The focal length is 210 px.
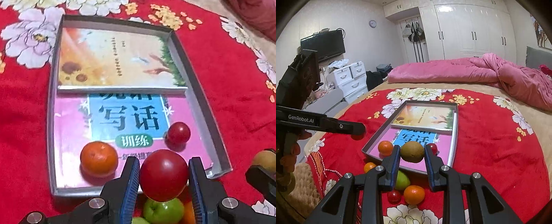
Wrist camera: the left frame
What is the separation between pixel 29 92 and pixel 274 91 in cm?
49.9

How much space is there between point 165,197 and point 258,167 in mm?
83

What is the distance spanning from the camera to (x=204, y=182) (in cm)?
9.1

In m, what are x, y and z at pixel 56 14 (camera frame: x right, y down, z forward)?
(-0.164, -0.187, 0.357)

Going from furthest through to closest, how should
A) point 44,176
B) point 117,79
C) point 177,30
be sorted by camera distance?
1. point 177,30
2. point 117,79
3. point 44,176

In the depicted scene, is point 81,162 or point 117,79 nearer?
point 81,162

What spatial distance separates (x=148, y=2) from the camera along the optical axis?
47.3 cm

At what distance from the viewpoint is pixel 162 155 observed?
0.382ft

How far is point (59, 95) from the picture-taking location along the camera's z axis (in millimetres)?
276

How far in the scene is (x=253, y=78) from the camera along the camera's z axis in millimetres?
427

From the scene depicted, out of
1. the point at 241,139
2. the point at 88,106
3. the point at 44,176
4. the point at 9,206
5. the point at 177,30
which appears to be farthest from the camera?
the point at 177,30

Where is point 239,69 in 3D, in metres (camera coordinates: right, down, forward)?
(0.226, -0.096, 0.427)

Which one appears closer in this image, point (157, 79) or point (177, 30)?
point (157, 79)

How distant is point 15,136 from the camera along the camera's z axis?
0.232m

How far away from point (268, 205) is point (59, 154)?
1.033 feet

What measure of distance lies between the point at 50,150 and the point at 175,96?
0.215 metres

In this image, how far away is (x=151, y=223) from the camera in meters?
0.209

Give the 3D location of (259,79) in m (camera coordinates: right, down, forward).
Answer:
(0.285, -0.078, 0.432)

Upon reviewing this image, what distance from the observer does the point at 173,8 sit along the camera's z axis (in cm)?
47.9

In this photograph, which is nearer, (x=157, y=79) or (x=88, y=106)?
(x=88, y=106)

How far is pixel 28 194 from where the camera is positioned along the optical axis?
0.197 m

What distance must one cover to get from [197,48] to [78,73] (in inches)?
10.33

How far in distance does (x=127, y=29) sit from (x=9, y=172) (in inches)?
12.34
